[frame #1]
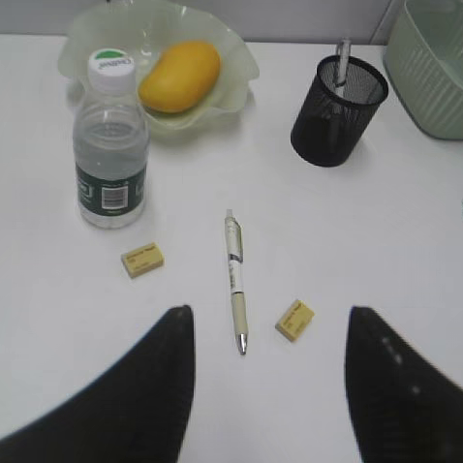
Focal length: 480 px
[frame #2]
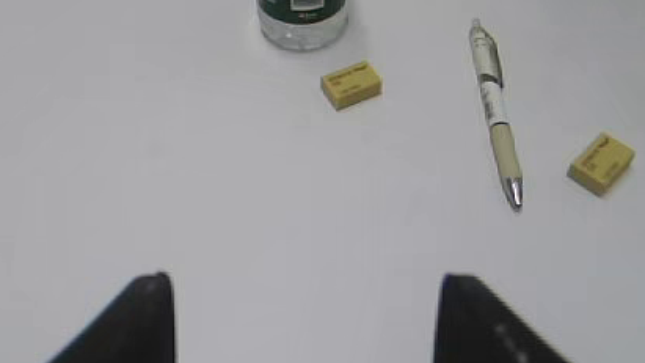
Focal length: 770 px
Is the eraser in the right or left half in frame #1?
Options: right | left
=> left
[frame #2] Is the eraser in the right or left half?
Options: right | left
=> right
